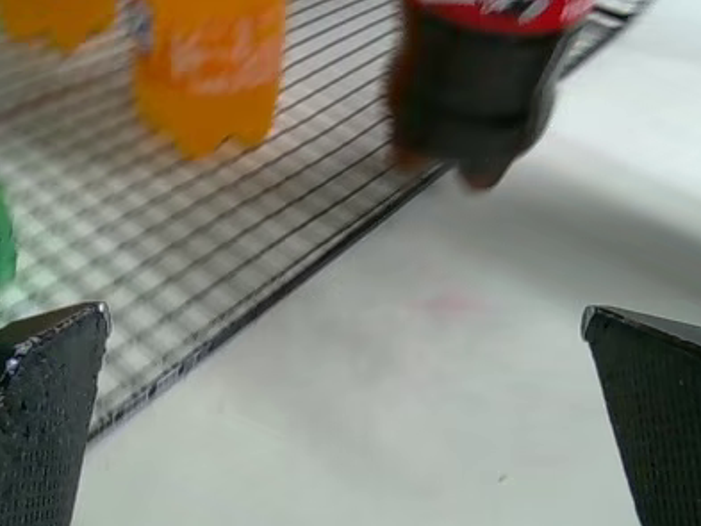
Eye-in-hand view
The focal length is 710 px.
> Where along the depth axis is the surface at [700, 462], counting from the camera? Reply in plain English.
0.079 metres, roughly.
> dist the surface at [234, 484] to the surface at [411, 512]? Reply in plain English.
Just about 0.047 metres.
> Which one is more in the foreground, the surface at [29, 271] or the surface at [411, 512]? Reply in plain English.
Should be the surface at [411, 512].
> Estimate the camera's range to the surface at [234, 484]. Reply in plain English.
The surface at [234, 484] sits about 0.185 metres away.
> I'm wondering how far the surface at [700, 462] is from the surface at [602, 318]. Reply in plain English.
Close to 0.027 metres.
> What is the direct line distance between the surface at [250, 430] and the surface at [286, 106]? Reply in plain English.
That's roughly 0.173 metres.
